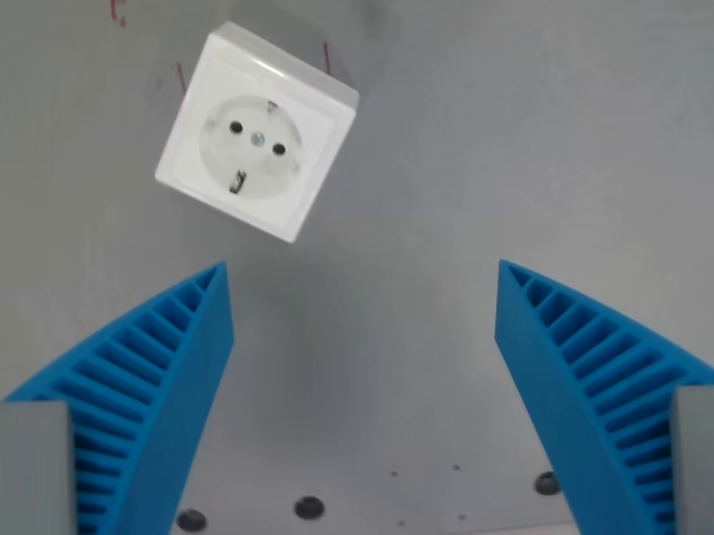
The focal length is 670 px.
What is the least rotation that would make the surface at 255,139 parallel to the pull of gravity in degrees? 82
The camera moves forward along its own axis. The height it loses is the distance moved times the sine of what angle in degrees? 66
